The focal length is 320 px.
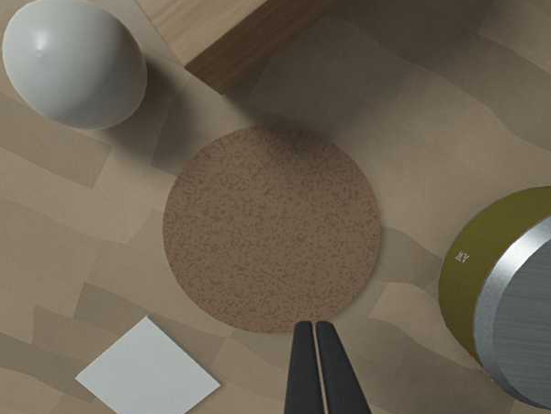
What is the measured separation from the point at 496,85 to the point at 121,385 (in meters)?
0.211

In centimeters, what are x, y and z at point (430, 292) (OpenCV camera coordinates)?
(7.1, 3.9, 14.7)

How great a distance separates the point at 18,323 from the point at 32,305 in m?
0.012

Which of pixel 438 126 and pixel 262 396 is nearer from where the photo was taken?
pixel 438 126

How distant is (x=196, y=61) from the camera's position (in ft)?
0.243

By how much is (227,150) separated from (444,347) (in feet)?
0.452

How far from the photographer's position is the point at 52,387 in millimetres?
157

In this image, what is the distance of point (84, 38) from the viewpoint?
0.292 feet

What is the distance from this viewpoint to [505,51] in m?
0.124

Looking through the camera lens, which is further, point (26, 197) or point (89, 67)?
point (26, 197)

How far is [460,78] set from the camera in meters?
0.126

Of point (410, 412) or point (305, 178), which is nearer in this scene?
point (305, 178)

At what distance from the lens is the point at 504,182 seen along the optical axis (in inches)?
5.34

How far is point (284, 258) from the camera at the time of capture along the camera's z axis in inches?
5.44

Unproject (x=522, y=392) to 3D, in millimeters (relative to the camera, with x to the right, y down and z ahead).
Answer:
(92, 68, 118)

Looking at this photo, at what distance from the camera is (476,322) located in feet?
0.378

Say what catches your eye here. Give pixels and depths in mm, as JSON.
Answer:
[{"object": "can", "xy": [515, 293], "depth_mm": 109}, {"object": "ball", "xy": [74, 63], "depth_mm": 89}, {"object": "coaster", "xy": [271, 228], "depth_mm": 135}, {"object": "tile", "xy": [149, 376], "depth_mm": 153}]

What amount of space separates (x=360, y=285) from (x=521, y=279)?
5.8 centimetres
